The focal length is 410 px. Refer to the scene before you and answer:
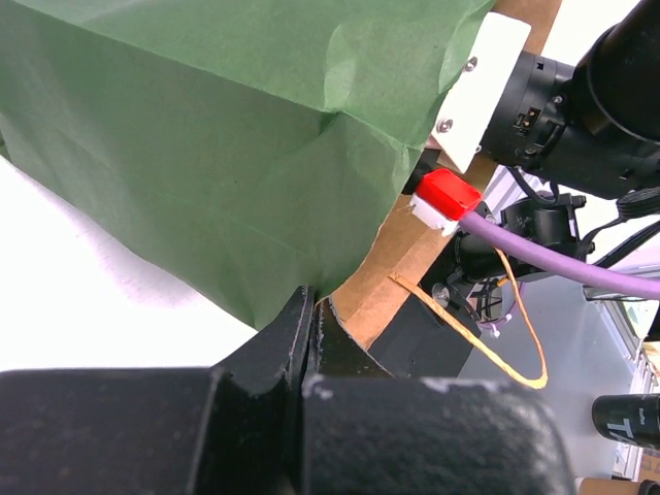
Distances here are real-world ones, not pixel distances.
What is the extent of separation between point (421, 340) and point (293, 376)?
1.313 feet

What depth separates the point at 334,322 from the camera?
107mm

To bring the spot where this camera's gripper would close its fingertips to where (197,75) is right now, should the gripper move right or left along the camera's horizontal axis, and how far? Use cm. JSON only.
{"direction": "left", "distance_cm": 3.5}

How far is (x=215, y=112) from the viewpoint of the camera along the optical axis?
0.417 feet

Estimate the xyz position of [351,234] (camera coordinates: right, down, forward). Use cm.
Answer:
(0.7, -0.5, 11.7)

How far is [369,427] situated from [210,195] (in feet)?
0.437

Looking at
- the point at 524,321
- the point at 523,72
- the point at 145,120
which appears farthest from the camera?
the point at 524,321

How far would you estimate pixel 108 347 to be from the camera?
0.273 m

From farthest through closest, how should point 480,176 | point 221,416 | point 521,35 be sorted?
point 480,176 > point 521,35 > point 221,416

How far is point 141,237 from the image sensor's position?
0.213 m

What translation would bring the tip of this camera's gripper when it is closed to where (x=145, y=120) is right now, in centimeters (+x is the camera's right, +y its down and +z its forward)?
(-6.3, -6.7, 0.2)

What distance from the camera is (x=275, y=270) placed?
14.9 centimetres

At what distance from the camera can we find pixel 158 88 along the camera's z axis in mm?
137

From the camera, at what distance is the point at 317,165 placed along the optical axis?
0.114 metres

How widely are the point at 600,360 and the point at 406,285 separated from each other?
695 millimetres

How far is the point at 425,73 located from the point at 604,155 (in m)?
0.134

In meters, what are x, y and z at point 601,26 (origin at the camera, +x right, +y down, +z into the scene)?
(0.378, -0.312, 0.554)

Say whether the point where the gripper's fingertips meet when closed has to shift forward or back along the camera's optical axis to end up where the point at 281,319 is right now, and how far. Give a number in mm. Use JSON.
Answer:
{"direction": "back", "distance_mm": 39}

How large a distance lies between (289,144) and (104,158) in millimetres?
118

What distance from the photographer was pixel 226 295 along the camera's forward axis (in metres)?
0.185

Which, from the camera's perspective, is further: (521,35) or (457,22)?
(521,35)

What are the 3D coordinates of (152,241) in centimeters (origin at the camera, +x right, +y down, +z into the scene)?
(-9.0, -0.5, 20.8)

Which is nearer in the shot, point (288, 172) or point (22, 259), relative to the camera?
point (288, 172)

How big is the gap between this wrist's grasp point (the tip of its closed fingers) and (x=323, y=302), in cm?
2.3

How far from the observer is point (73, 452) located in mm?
29

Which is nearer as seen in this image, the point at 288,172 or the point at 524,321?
the point at 288,172

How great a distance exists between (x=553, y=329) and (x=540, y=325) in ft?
0.128
